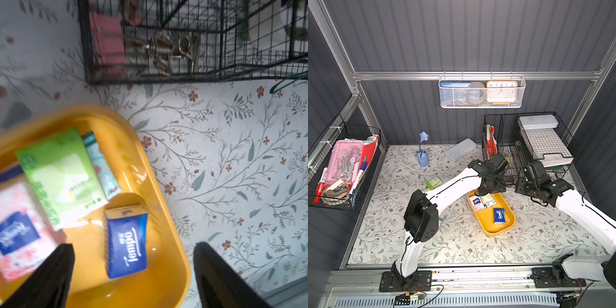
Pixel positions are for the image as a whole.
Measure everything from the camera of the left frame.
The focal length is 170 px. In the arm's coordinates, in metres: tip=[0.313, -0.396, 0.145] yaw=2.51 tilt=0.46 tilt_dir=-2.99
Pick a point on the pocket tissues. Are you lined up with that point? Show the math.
Pocket tissues: at (63, 176)
Where the gripper would land: (106, 201)
Gap right in the image ≈ -0.036 m
Gap up in the image ≈ 0.026 m
Image right, in the arm's axes = (cos(yaw), sin(yaw)) = (cos(2.51), sin(2.51)) = (-0.807, 0.590)
Image up, in the arm's axes = (-sin(yaw), cos(yaw)) = (-0.590, -0.807)
Move = gap right · image right + gap up · image up = -0.036 · (-0.807, 0.590) + 0.026 · (-0.590, -0.807) = (0.014, -0.042) m
New position = tip + move = (0.313, -0.396) + (0.014, -0.042) = (0.327, -0.438) m
Length of the move = √(0.014² + (-0.042)²) = 0.044 m
Lined up (within 0.02 m)? 0.044 ≥ 0.02, so no
